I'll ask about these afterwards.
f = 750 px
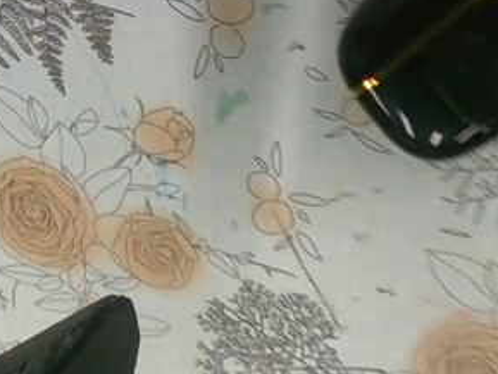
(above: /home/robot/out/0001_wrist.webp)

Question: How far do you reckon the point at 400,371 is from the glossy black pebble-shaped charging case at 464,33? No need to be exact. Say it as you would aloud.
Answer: Eleven centimetres.

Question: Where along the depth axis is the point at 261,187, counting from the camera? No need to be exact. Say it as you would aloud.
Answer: Twenty-one centimetres.

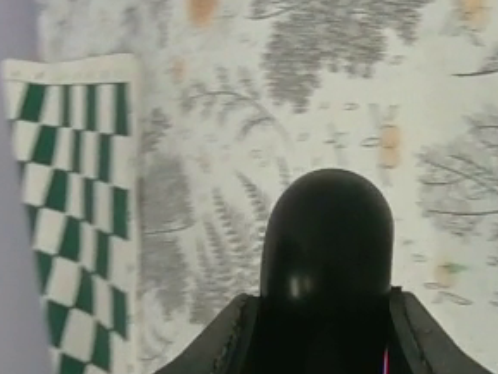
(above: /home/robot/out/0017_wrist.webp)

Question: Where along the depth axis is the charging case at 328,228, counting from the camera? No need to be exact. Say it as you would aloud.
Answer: Thirteen centimetres.

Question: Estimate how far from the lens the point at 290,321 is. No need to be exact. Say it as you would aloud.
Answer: Thirteen centimetres.

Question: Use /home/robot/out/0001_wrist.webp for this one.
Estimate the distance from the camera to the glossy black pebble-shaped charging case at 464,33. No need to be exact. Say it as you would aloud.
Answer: Sixteen centimetres.

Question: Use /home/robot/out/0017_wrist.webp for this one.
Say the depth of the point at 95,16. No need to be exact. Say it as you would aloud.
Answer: Sixty centimetres.

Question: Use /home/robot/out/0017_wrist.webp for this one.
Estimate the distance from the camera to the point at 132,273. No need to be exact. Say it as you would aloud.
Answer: Fifty-three centimetres.

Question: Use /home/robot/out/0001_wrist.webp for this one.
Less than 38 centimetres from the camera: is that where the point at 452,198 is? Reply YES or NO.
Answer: YES.

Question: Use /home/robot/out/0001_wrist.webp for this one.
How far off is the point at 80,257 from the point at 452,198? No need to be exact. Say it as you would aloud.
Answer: Twelve centimetres.

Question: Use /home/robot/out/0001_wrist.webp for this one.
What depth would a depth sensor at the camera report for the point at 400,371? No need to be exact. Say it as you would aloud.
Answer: Twenty-two centimetres.

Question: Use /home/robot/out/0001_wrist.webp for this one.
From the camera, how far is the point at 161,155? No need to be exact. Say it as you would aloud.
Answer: Twenty-two centimetres.

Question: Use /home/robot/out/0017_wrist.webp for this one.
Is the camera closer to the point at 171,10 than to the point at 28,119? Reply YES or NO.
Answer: YES.

